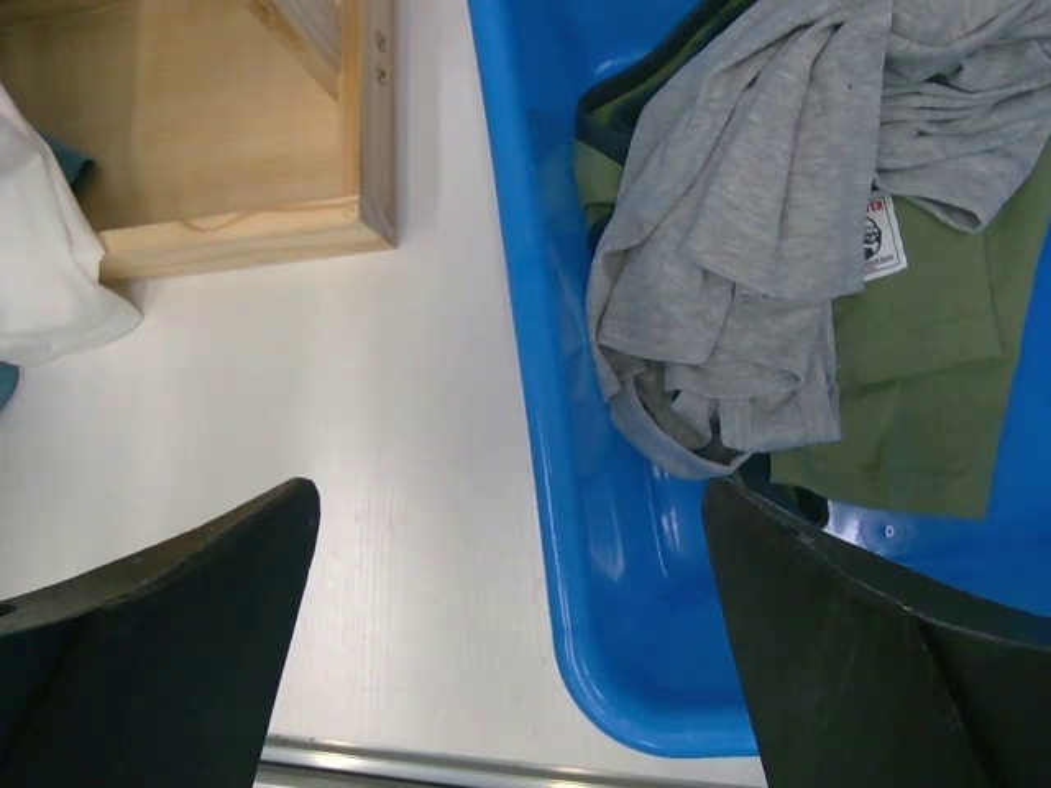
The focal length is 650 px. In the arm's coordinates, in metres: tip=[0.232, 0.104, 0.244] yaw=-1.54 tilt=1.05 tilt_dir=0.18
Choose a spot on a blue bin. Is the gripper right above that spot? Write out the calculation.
Blue bin: at (636, 619)
Going straight down, the gripper lands at: (586, 492)
Gap right in the picture ≈ 0.014 m
Gap up in the picture ≈ -0.058 m
Picture right, in the arm's axes = (cos(yaw), sin(yaw)) = (cos(-1.54), sin(-1.54)) = (0.031, -1.000)
Picture up, in the arm's axes = (-sin(yaw), cos(yaw)) = (1.000, 0.031)
Move = gap right × picture right + gap up × picture up = 0.014 × (0.031, -1.000) + (-0.058) × (1.000, 0.031) = (-0.058, -0.016) m
New position = tip + move = (0.232, 0.104) + (-0.058, -0.016) = (0.174, 0.088) m
Length of the move = √((-0.058)² + (-0.016)²) = 0.060 m
Lined up (within 0.02 m)? 0.060 ≥ 0.02, so no
